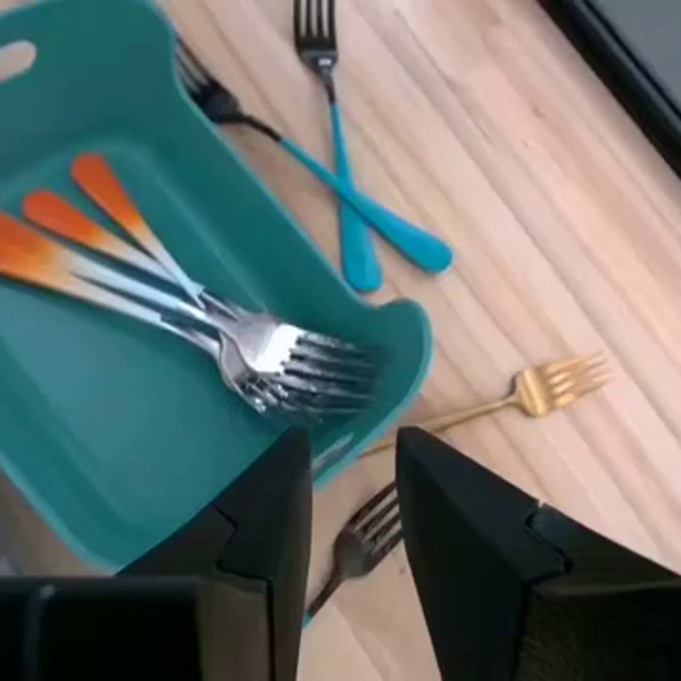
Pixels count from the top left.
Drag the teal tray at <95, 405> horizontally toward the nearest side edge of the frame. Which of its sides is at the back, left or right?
Right

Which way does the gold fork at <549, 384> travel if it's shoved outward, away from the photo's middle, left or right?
Right

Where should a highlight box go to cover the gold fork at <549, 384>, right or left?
Right

